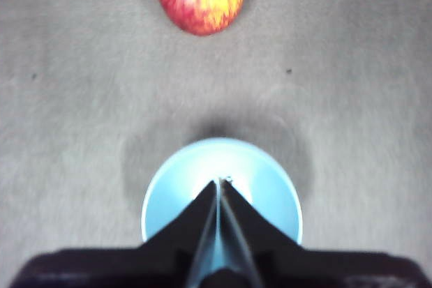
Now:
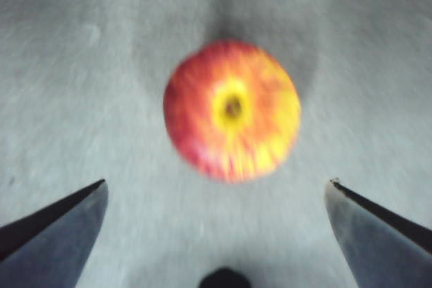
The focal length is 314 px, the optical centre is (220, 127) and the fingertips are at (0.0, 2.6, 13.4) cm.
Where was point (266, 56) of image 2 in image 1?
out of view
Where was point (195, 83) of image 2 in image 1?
out of view
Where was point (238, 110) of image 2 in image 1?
out of view
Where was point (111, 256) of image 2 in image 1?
[111, 128]
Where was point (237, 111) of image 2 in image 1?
out of view
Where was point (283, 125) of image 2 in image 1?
out of view
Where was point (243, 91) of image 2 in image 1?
out of view
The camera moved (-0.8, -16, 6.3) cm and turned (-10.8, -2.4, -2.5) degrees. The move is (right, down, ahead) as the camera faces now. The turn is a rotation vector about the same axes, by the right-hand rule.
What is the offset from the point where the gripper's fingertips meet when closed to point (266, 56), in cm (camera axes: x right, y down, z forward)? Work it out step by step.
In image 1: out of view, so can't triangulate
Depth ≈ 16.1 cm
Right of the camera = (x − centre x) × depth ÷ focal length = (266 − 220) × 16.1 ÷ 314 = 2.4 cm
Down from the camera = (y − centre y) × depth ÷ focal length = (56 − 127) × 16.1 ÷ 314 = -3.6 cm
Offset = (right, down, depth) − fingertips = (2.4, -3.6, 16.1) − (0.0, 2.6, 13.4) = (2.4, -6.2, 2.7) cm
Between the fingers? no
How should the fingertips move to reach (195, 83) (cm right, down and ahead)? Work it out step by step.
In image 1: out of view, so can't triangulate
Depth ≈ 15.6 cm
Right of the camera = (x − centre x) × depth ÷ focal length = (195 − 220) × 15.6 ÷ 314 = -1.2 cm
Down from the camera = (y − centre y) × depth ÷ focal length = (83 − 127) × 15.6 ÷ 314 = -2.2 cm
Offset = (right, down, depth) − fingertips = (-1.2, -2.2, 15.6) − (0.0, 2.6, 13.4) = (-1.2, -4.8, 2.2) cm
Between the fingers? no
